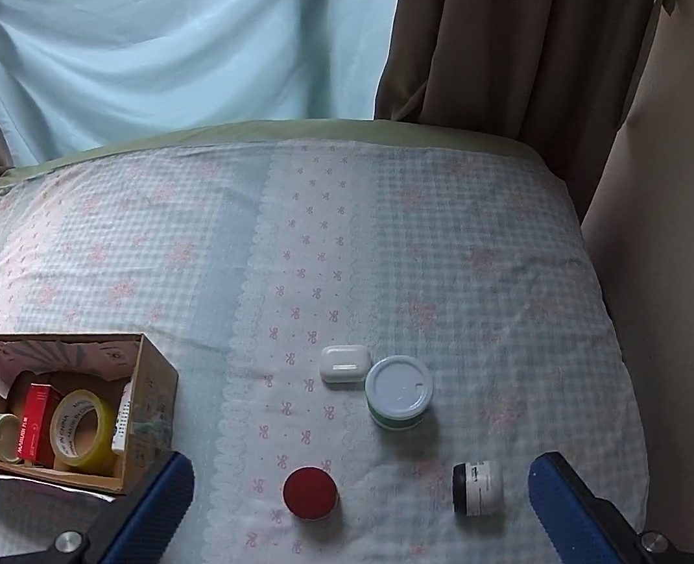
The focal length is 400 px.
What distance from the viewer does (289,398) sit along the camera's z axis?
1.420ft

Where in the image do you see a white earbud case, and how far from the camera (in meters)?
(341, 364), 0.438 meters

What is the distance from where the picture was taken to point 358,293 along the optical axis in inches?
20.07

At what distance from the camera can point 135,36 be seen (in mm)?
760

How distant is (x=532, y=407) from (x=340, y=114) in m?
0.847

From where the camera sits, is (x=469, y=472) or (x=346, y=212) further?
(x=346, y=212)

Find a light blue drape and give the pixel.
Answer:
[176, 16]

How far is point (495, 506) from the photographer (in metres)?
0.312

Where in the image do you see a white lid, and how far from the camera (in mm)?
(399,392), 381 mm

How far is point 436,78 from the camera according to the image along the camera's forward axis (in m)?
0.665

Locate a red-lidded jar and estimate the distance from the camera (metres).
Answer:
(311, 494), 0.338 metres

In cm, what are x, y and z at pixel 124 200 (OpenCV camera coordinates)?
(-40.9, -16.4, 64.9)

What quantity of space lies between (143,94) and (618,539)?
119.7cm

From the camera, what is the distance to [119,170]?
2.313 ft

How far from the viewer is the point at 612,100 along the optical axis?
576 mm

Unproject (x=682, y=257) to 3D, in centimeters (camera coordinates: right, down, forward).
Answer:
(54.2, -6.6, 48.0)

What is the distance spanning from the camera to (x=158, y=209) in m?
0.625

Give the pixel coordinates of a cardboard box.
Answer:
[157,392]

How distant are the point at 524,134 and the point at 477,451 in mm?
679

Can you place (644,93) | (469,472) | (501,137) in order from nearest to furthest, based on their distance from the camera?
(469,472) → (644,93) → (501,137)

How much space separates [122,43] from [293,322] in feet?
2.952

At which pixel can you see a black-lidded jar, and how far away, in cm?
(478, 489), 31.8 cm

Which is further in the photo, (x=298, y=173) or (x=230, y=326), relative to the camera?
(x=298, y=173)
